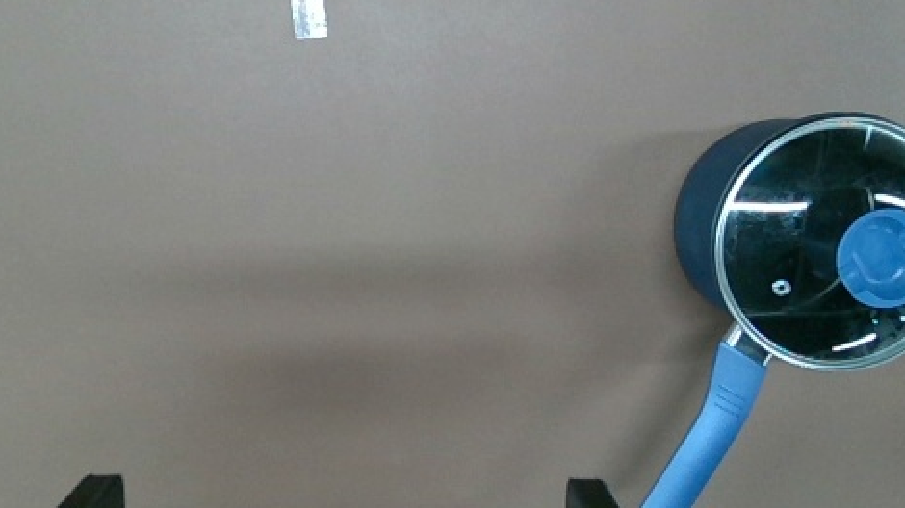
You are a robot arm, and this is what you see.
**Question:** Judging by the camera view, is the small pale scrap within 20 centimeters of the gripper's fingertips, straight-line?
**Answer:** no

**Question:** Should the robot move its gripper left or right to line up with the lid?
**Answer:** right

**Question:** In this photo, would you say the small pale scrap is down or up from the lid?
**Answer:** up

